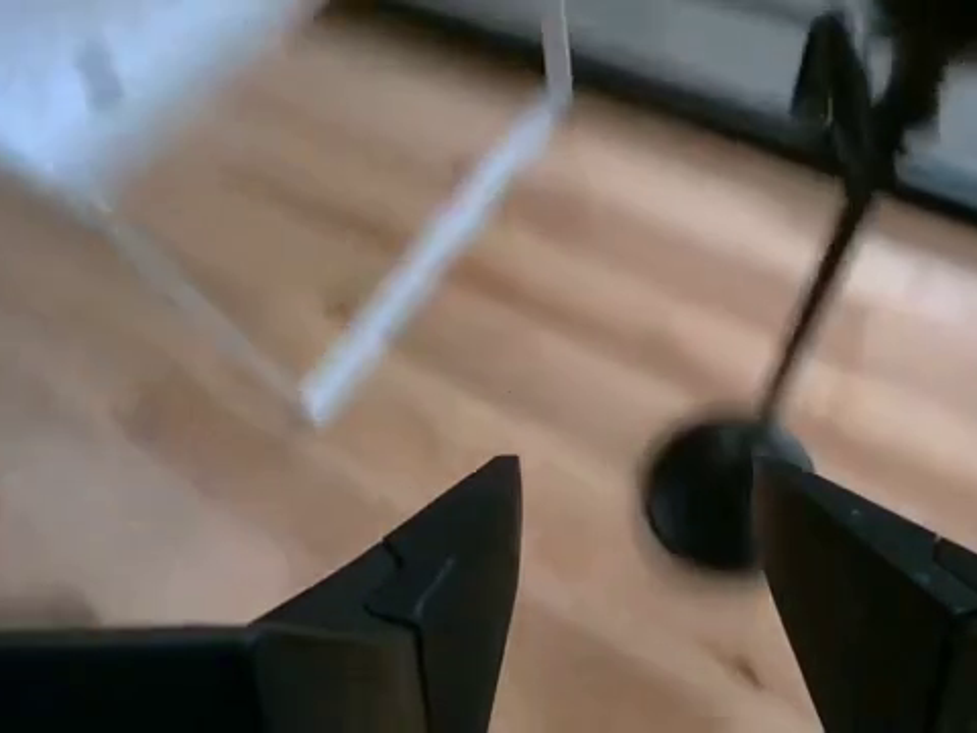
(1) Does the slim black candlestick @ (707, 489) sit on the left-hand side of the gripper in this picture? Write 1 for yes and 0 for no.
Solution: 0
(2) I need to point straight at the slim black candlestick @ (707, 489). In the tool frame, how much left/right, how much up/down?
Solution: Go 0.037 m to the right and 0.081 m down.
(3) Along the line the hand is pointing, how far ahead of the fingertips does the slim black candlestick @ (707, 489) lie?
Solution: 0.133 m ahead.
